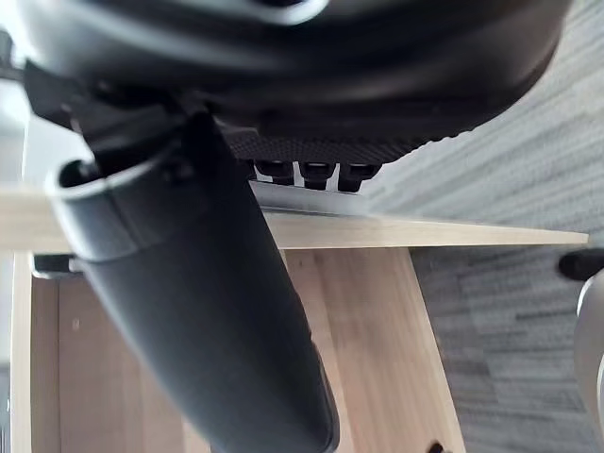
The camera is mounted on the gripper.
Of the pair the point at column 295, row 219 and the point at column 569, row 105, the one farther out is the point at column 569, row 105.
Between the point at column 25, row 243 and the point at column 461, row 197, the lens is nearest to the point at column 25, row 243.
The point at column 310, row 93 lies at roughly 5 centimeters from the camera.
The point at column 568, row 437 has a depth from the camera of 58 centimeters.
The distance from the camera to the point at column 260, row 93 is 5 centimeters.
